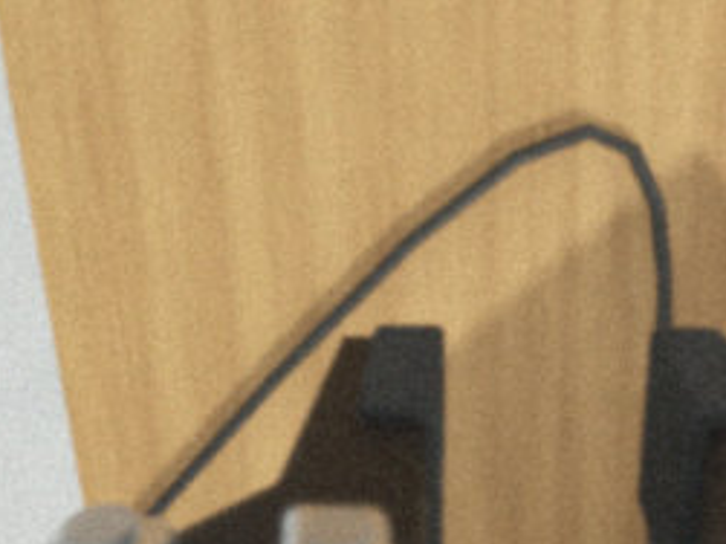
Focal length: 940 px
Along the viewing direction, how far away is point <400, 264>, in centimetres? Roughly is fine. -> 20cm from the camera.
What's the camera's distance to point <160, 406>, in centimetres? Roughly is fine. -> Its depth is about 22cm.
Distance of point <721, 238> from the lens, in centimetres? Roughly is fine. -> 19cm or so.
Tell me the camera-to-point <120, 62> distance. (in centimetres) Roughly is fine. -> Roughly 19cm from the viewpoint.
